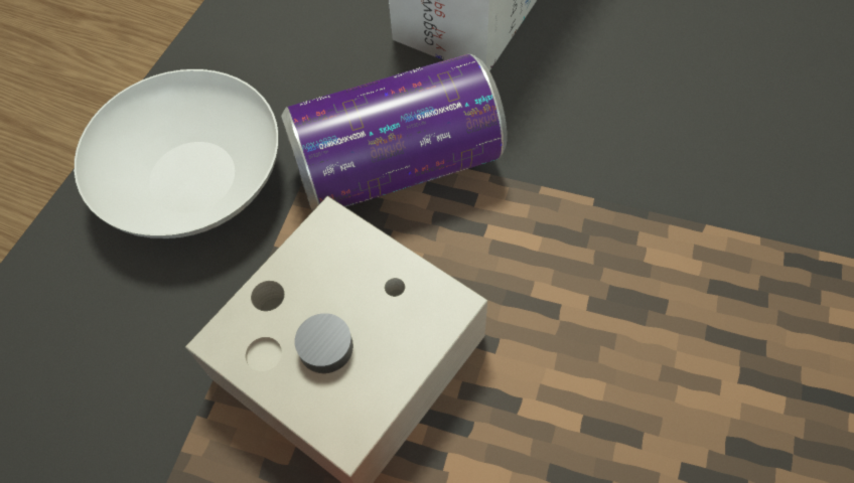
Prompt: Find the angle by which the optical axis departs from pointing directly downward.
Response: About 29 deg

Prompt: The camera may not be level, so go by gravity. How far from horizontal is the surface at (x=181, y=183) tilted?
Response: About 0 deg

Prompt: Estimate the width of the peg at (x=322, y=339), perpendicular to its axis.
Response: About 3 centimetres

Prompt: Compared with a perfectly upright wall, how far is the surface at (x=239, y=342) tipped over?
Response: About 90 deg

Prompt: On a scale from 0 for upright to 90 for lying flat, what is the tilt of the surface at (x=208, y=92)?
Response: About 41 deg

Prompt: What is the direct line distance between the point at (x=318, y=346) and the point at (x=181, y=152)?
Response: About 20 centimetres

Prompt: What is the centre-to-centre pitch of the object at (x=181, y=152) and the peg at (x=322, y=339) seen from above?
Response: About 17 centimetres

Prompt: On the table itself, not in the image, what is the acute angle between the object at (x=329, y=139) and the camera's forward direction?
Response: About 74 deg

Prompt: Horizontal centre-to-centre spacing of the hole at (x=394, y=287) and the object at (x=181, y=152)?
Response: About 17 centimetres

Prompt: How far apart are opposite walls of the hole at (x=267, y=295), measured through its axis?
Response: About 2 centimetres

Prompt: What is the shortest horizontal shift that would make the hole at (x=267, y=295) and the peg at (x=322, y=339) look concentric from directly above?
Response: About 4 centimetres

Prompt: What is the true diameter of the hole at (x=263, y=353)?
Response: About 2 centimetres

